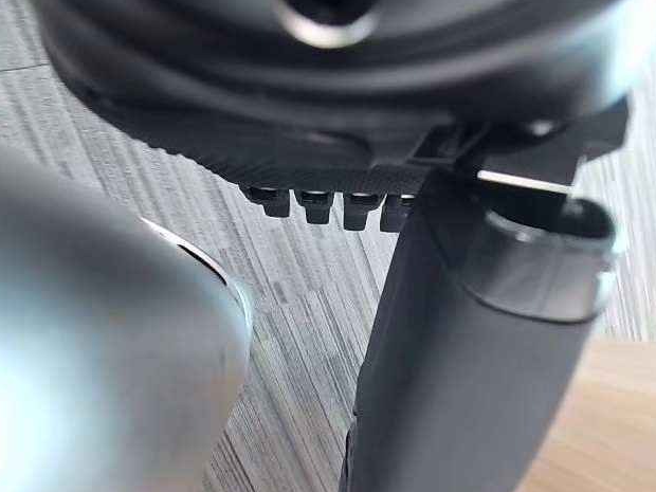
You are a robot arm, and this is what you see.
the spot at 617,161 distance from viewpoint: 1416 mm
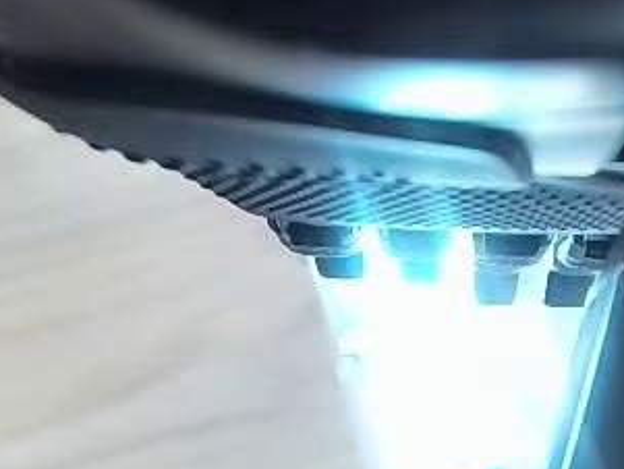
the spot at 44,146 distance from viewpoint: 192 mm
